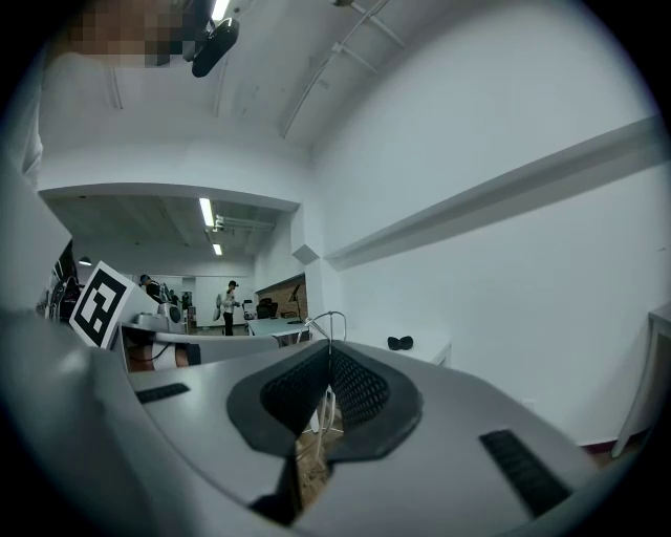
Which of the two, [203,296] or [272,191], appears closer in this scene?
[272,191]

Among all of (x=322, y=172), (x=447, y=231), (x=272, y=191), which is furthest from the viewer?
(x=322, y=172)

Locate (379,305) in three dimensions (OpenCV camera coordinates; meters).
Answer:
(0.344, 0.317, 1.201)

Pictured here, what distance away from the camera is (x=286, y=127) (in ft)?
5.139

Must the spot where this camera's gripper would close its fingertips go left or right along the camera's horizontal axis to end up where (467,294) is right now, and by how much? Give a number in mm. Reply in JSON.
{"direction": "right", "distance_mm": 704}

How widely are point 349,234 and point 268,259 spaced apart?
331.1 cm

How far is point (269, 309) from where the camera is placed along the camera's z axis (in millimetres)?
3058

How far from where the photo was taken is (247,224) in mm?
3338

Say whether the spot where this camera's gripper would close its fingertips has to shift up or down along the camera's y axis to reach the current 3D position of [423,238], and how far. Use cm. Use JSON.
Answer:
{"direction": "up", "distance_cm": 22.2}

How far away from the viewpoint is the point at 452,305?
75.2cm

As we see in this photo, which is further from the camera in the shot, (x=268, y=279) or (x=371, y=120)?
(x=268, y=279)

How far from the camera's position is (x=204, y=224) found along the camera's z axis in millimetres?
3103

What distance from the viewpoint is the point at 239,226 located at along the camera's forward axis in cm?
328.5

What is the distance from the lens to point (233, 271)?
584.3cm

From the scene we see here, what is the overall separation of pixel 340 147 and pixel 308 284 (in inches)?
60.21

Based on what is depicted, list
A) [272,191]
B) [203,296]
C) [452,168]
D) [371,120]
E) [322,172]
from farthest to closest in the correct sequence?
1. [203,296]
2. [322,172]
3. [272,191]
4. [371,120]
5. [452,168]

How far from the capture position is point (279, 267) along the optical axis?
10.337 feet

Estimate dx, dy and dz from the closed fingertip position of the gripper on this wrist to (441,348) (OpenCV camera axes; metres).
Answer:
(0.553, 0.374, 0.561)

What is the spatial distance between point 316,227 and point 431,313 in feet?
4.332

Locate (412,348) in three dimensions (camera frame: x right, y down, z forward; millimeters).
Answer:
(430, 464, 773)

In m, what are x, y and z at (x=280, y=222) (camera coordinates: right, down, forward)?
(-1.179, -0.918, 3.252)

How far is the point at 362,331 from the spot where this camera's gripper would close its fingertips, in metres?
1.364

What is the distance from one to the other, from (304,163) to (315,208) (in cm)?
74.1

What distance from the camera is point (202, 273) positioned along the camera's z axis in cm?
516.0

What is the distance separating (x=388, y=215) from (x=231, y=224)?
3.509 meters

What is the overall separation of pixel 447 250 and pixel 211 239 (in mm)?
5197

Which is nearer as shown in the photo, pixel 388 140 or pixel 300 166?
pixel 388 140
